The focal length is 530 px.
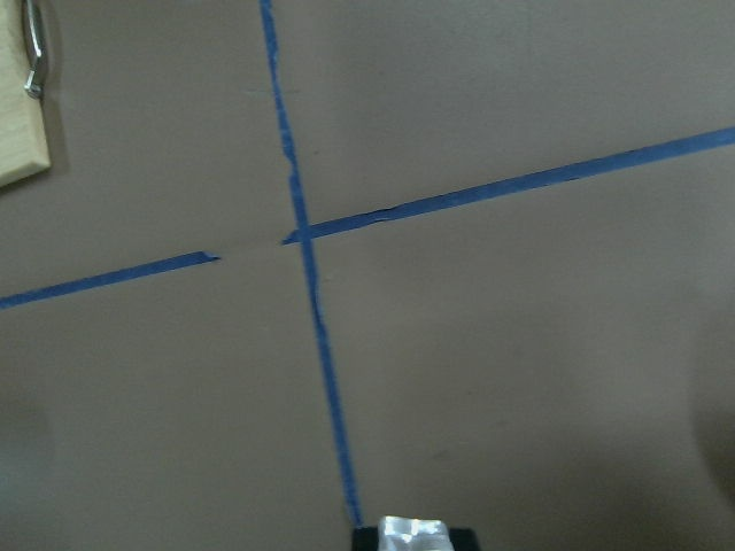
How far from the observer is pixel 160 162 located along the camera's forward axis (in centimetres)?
43.4

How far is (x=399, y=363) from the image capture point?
37.6 centimetres

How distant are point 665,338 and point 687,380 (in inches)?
1.12

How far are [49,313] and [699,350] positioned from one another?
19.73 inches

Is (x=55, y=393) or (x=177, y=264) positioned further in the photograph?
(x=55, y=393)

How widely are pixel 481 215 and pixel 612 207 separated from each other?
8.2cm

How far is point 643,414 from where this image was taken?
333mm

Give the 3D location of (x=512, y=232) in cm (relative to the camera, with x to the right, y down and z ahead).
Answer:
(9.7, -2.8, 35.7)

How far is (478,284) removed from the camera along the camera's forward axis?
362mm

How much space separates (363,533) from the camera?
15.0cm

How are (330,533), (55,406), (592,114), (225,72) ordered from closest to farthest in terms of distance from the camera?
(592,114) → (330,533) → (225,72) → (55,406)

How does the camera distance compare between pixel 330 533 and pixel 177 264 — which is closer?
pixel 330 533

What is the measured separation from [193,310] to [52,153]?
198 millimetres

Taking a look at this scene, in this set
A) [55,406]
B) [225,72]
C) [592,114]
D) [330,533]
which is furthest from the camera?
[55,406]

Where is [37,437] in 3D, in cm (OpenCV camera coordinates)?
(-29.1, 14.4, 46.4)

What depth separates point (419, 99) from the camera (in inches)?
14.81

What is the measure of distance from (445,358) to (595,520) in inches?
5.45

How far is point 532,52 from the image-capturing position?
0.356 metres

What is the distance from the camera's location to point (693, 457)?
324 mm

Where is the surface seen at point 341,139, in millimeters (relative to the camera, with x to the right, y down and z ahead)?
(-20, -99, 392)

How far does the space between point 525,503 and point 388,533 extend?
0.238 meters

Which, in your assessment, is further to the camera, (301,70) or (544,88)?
(301,70)

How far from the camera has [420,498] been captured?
14.56 inches
